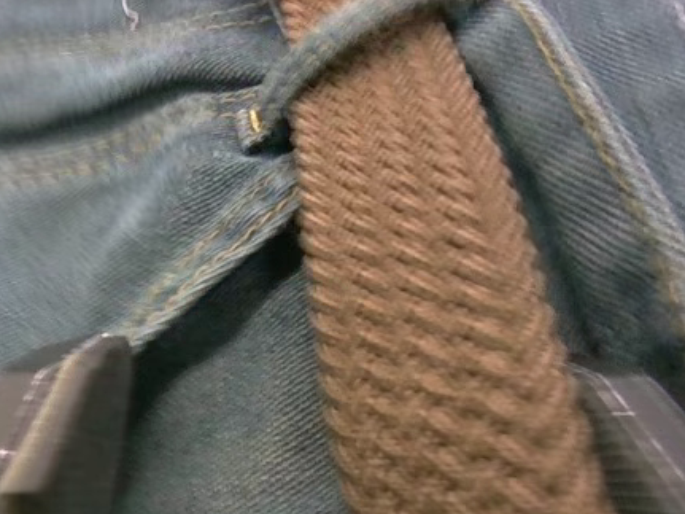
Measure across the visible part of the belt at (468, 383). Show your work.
Physical size ~ 3.0 cm
Endpoints: (328, 429), (564, 352)
Apparent size = sqrt((564 - 328)**2 + (429 - 352)**2) = 248 px
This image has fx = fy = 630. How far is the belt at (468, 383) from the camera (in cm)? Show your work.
Distance from the camera = focal length * physical size / apparent size = 630 * 3.0 / 248 = 7.6 cm
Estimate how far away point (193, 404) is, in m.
0.109
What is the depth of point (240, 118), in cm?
11.5
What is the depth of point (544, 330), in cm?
7.5
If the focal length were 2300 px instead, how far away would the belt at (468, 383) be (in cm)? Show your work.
Distance from the camera = focal length * physical size / apparent size = 2300 * 3.0 / 248 = 27.8 cm
